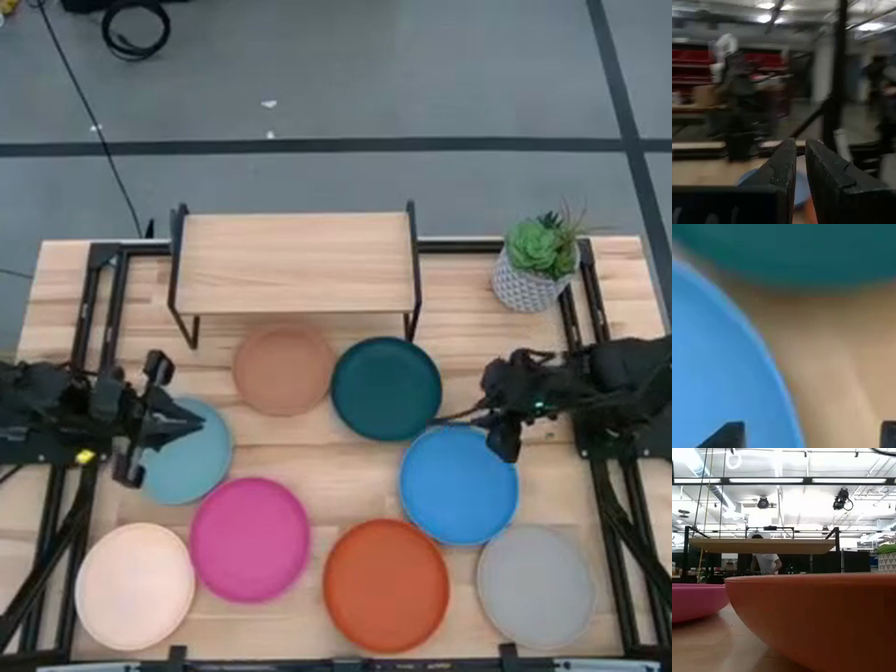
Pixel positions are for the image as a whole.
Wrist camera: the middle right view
From where this photo was taken, how far away is the spot at [736, 413] (mm)?
184

Depth to the spot at [678, 369], please. In mm, please.
195

Depth estimate for the spot at [738, 351], please. In mm, please.
187

How far would I have to move to get from the spot at [727, 252] to the spot at [697, 316] in a straight line (mm)?
29

I want to know how far the spot at [727, 252] is from the camera. In mm, please.
202

How far is the spot at [697, 357] from me, looking through this camera (mm)?
194

In this picture, how far from the camera is the spot at [735, 378] (mm)?
187

Depth to the spot at [697, 316], please. In mm, please.
196

